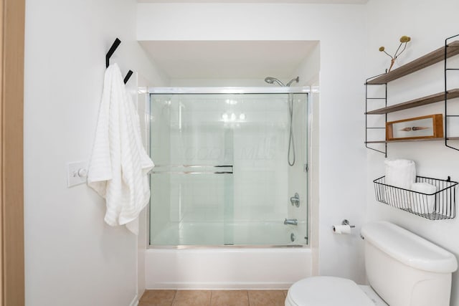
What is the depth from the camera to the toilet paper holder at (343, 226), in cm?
159.4
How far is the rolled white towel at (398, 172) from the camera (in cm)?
117.9
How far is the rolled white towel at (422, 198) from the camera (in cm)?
107.2
